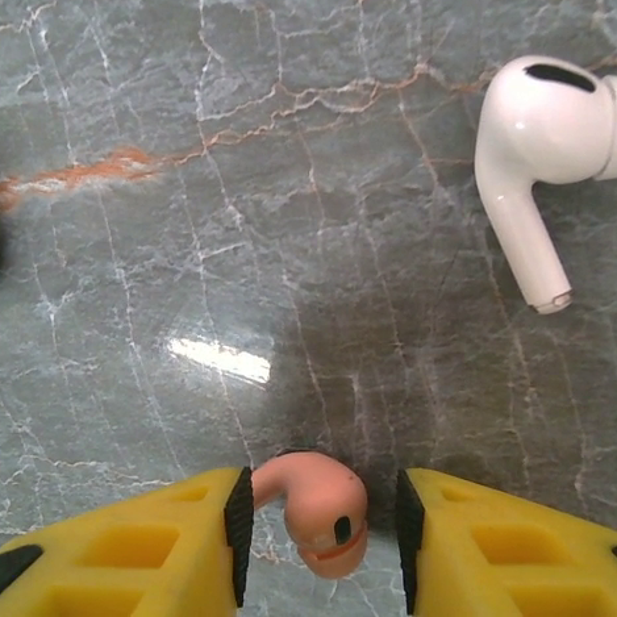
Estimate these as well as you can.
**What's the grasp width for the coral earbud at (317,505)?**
About 15 millimetres.

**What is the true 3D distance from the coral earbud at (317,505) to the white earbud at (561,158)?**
About 64 millimetres.

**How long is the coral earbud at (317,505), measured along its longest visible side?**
About 23 millimetres.

